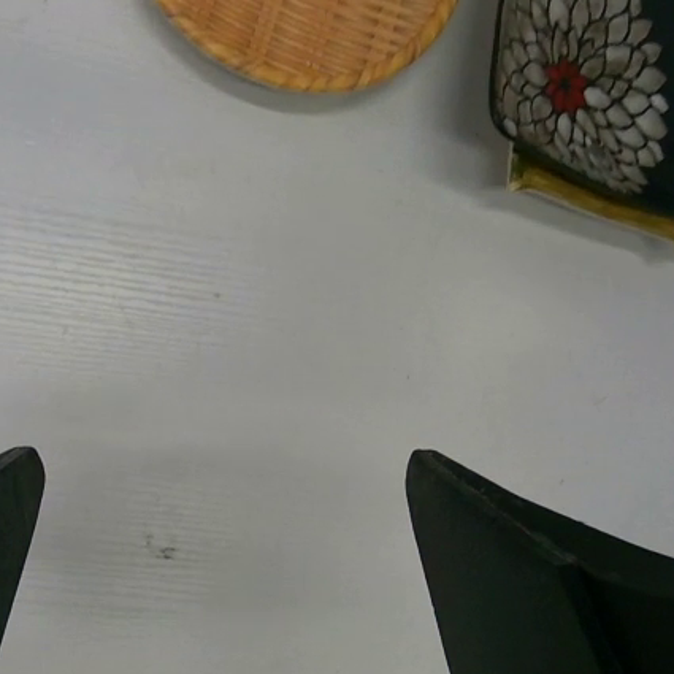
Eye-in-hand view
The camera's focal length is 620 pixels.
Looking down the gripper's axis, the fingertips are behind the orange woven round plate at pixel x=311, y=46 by 23.4 centimeters.
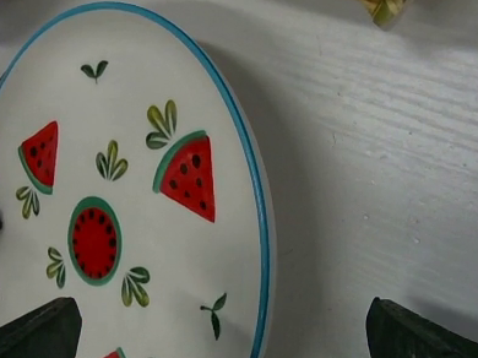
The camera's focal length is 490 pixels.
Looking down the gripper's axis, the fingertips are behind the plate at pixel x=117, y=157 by 8.7 centimeters.
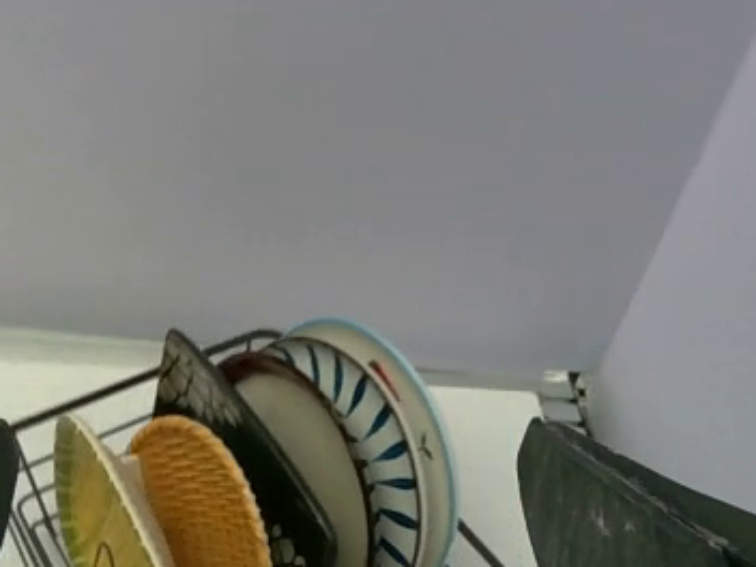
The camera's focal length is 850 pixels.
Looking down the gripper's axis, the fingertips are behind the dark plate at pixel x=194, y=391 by 23.0 centimeters.
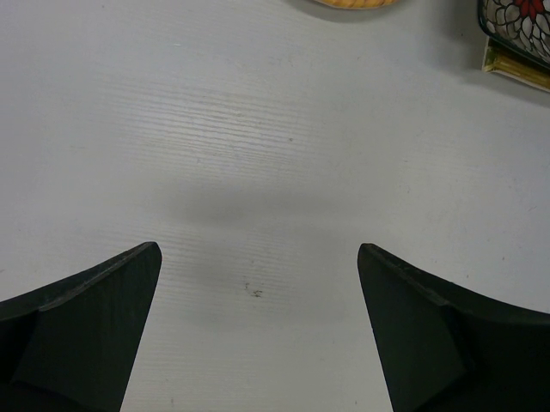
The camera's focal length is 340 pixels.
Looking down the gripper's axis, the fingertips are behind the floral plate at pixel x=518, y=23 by 17.7 centimeters.
